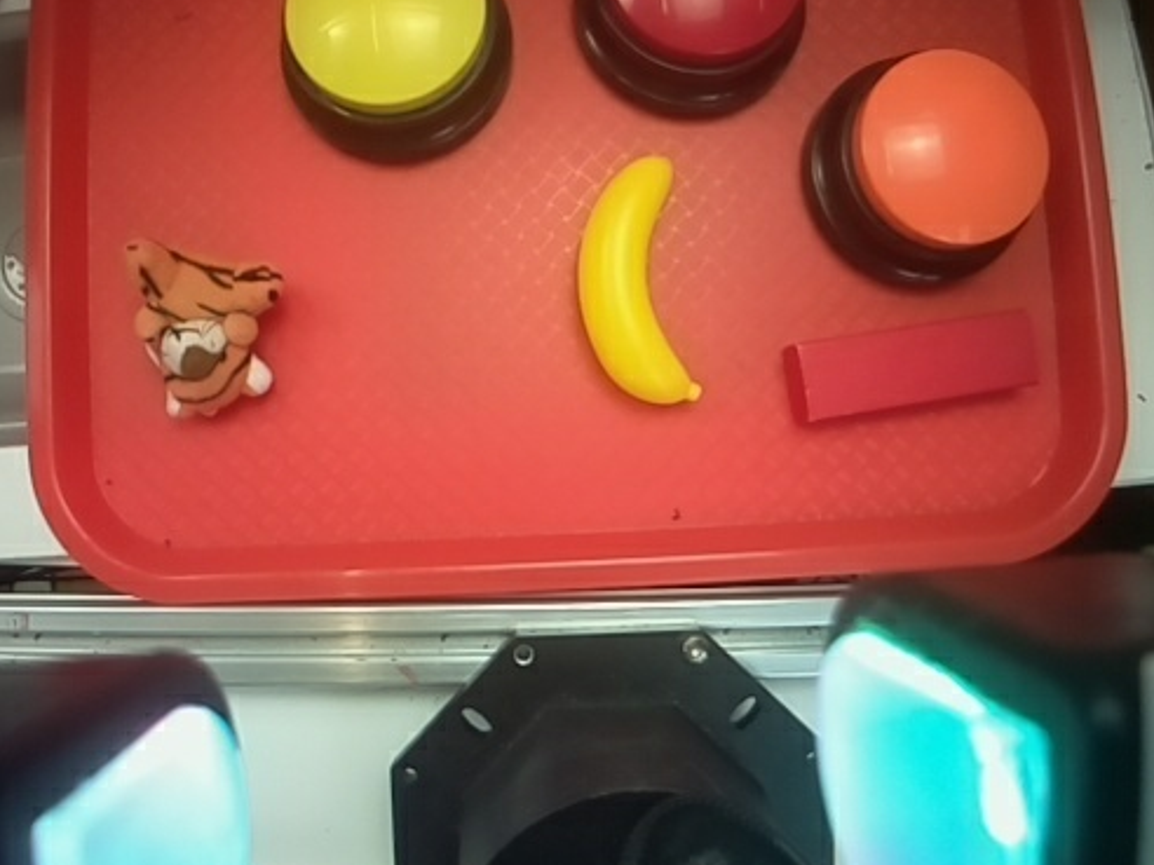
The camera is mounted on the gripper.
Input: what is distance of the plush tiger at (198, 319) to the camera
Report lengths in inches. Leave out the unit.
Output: 11.0
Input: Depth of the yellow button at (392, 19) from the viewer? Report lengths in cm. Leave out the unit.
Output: 26.4
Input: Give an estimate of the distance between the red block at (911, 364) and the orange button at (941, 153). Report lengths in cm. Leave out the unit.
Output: 7.7
